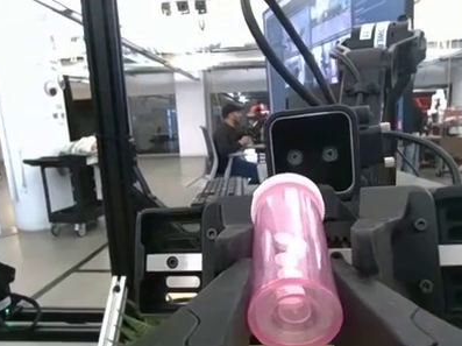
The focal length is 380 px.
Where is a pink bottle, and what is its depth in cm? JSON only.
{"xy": [296, 315], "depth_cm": 8.9}
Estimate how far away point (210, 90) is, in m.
4.858
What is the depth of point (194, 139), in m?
4.944
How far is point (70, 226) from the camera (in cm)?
424.0
